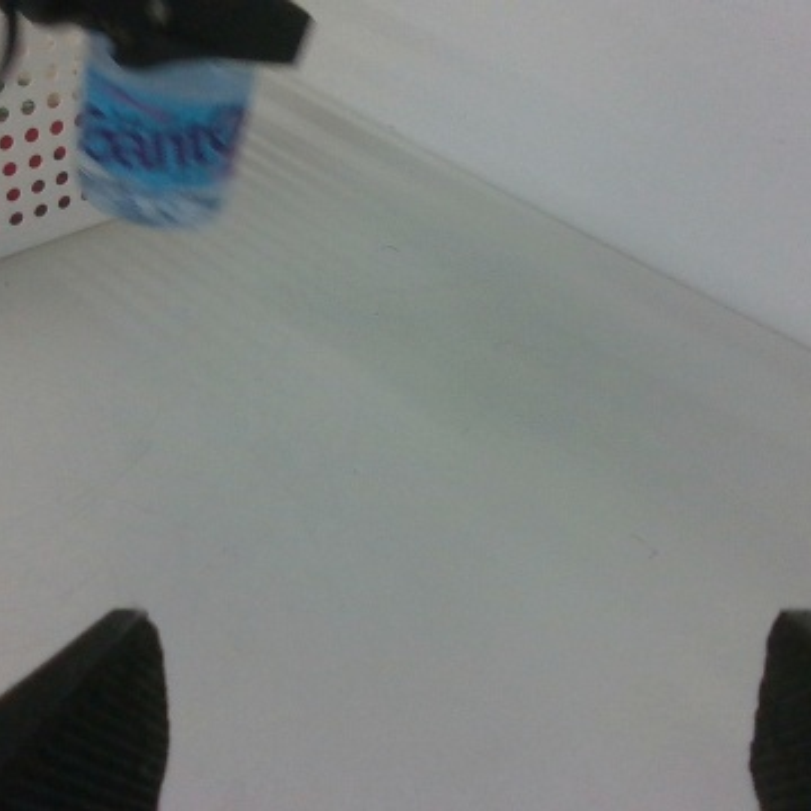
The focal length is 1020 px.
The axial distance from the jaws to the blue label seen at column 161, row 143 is 290 millimeters.
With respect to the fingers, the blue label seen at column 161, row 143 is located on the left.
